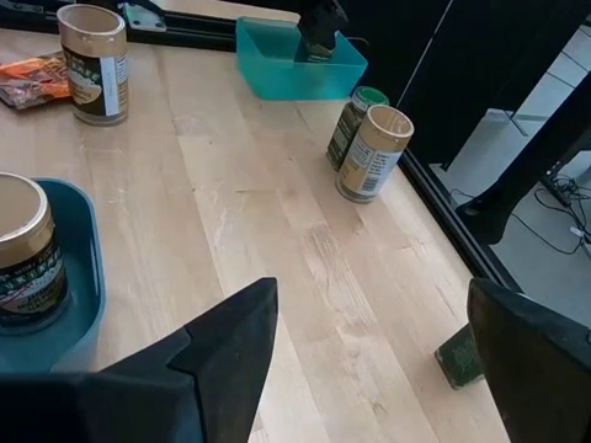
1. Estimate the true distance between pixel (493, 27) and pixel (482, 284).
approx. 176.5 centimetres
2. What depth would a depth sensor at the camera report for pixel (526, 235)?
approx. 197.8 centimetres
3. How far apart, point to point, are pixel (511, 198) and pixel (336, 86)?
approx. 138.6 centimetres
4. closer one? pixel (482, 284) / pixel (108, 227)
pixel (482, 284)
